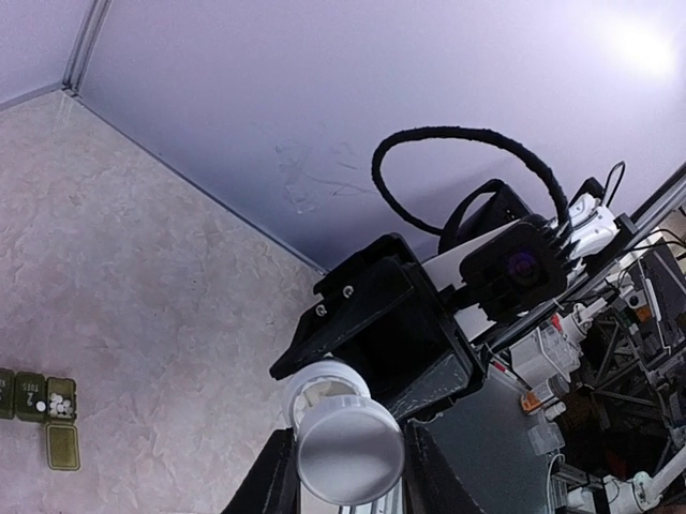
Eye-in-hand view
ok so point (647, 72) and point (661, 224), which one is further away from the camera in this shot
point (661, 224)
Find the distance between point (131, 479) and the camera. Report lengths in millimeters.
259 mm
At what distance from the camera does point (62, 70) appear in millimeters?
516 mm
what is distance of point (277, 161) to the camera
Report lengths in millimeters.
623 mm
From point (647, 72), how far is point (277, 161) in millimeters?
659 mm
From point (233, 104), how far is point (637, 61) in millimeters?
678 mm
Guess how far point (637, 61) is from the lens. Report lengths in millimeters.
423 mm
